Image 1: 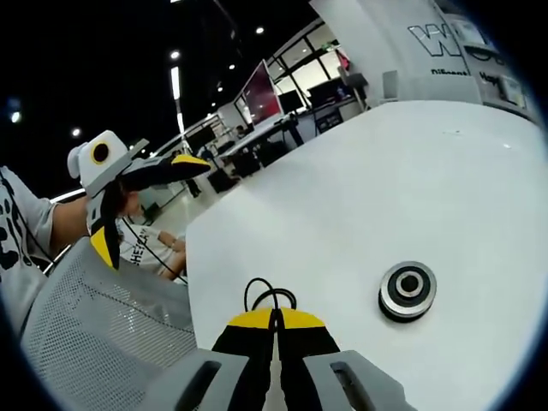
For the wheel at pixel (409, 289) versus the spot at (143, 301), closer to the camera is the wheel at pixel (409, 289).
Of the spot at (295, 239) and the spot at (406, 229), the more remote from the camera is the spot at (295, 239).
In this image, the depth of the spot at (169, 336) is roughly 155 mm.
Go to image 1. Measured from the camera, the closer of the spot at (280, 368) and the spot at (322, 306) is the spot at (280, 368).
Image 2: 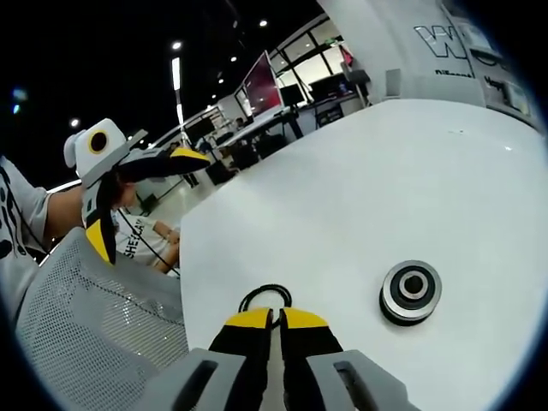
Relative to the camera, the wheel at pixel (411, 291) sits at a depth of 80 mm.
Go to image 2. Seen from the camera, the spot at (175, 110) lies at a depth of 3575 mm.
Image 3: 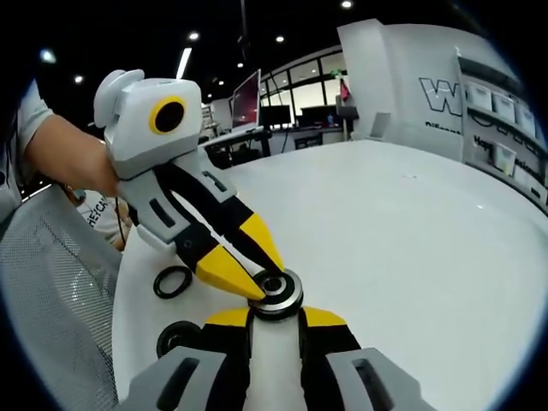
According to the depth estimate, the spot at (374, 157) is 516 mm from the camera.
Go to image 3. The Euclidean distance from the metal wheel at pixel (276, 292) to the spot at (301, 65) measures 4465 mm.
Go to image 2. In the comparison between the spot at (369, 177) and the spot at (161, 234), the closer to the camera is the spot at (369, 177).
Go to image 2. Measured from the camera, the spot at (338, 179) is 257 mm away.
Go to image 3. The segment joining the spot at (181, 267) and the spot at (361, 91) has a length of 2652 mm.
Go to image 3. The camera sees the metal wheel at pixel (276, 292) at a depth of 120 mm.
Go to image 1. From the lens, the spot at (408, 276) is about 93 mm away.
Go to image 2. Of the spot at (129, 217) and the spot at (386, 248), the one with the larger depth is the spot at (129, 217).
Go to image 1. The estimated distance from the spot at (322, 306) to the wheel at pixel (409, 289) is 70 mm.
